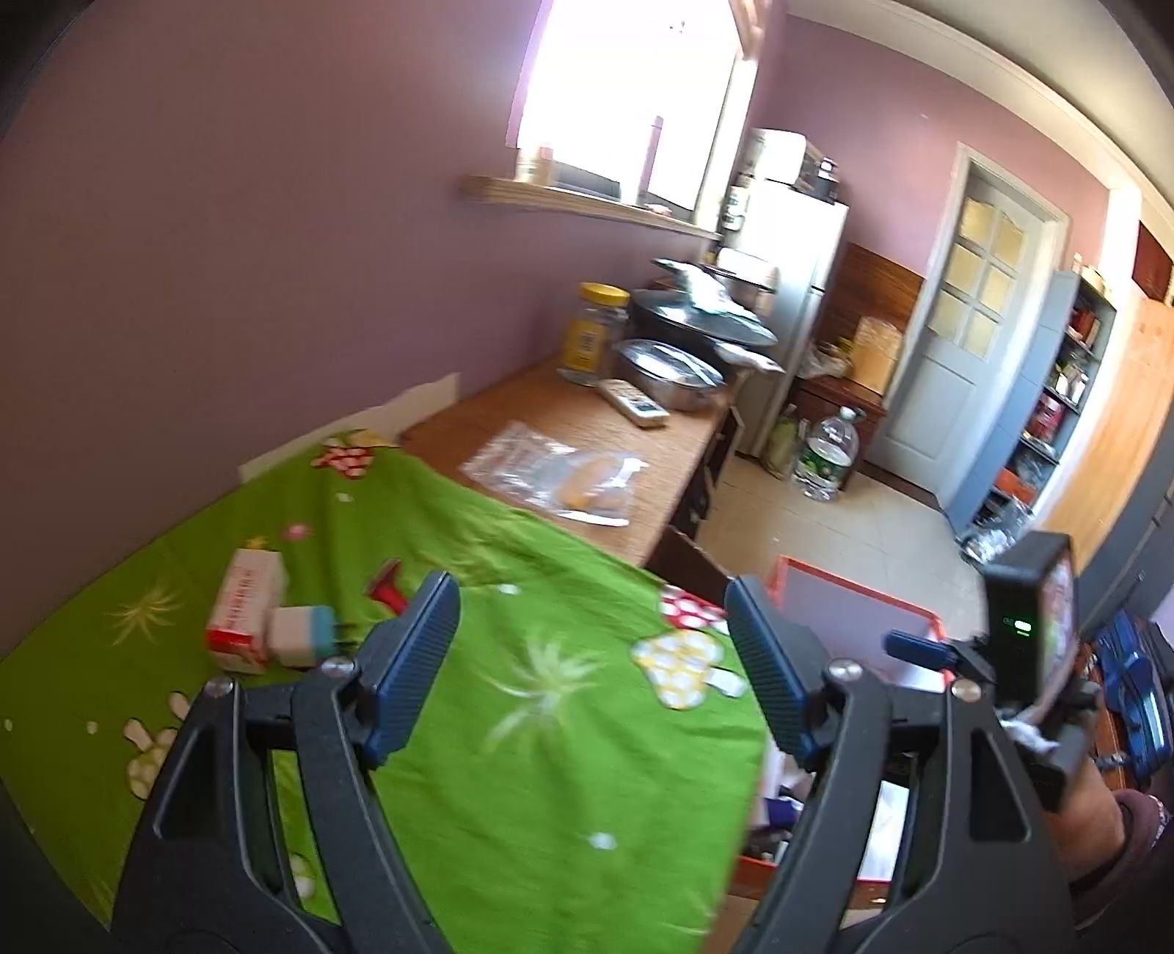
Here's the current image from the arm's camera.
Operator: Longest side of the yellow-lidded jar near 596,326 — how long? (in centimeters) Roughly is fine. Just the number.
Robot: 16
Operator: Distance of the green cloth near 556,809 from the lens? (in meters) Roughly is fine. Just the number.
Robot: 0.17
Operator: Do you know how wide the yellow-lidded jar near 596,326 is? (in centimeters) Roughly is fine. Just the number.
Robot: 8
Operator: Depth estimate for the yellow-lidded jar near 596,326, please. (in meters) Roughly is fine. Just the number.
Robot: 0.65
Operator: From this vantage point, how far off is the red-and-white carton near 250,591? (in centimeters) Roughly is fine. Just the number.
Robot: 20
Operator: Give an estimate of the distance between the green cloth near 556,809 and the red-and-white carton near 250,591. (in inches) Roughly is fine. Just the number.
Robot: 8
